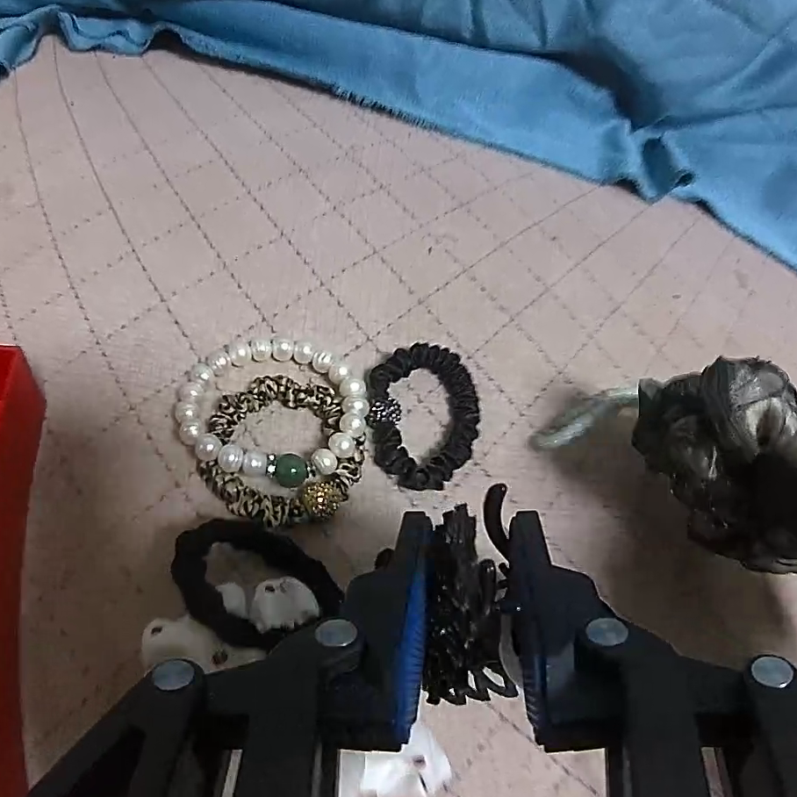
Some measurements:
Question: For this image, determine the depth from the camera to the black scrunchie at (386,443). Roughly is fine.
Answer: 0.20 m.

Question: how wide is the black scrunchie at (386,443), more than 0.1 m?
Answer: No.

